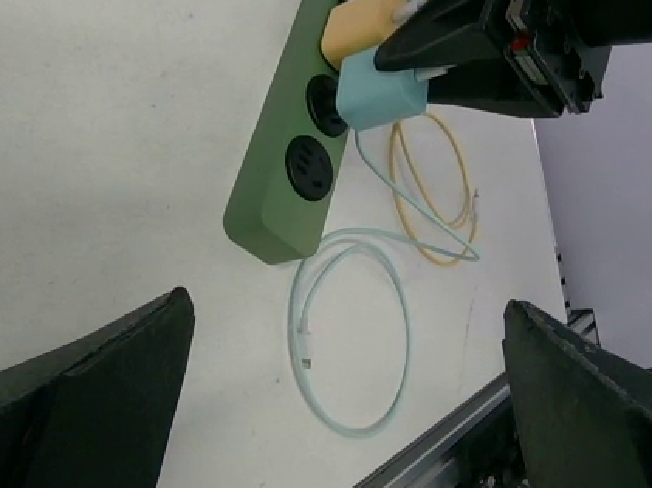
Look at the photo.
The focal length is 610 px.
Query: From the camera's perspective, if the gripper moves sideways to knock the green power strip aside, is the gripper side farthest from the green power strip its right or left?
Result: Right
Query: If a horizontal line swept up the image from its bottom edge, which would it touch first, the green power strip or the plug?
Result: The green power strip
Query: Which direction, right or left, do you sweep the green power strip to get it closer to the gripper, as the camera sees it?
Result: Right
